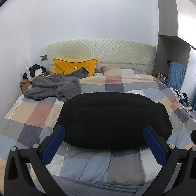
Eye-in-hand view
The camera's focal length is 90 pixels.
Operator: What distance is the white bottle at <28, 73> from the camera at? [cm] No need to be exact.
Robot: 106
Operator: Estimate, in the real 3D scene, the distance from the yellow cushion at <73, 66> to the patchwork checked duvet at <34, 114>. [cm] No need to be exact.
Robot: 83
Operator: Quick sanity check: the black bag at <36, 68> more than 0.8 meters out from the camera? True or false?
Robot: True
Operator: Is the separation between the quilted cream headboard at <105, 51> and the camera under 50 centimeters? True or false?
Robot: False
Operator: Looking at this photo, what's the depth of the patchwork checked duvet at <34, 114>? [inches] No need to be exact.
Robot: 22
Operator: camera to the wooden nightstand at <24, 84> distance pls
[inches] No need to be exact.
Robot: 43
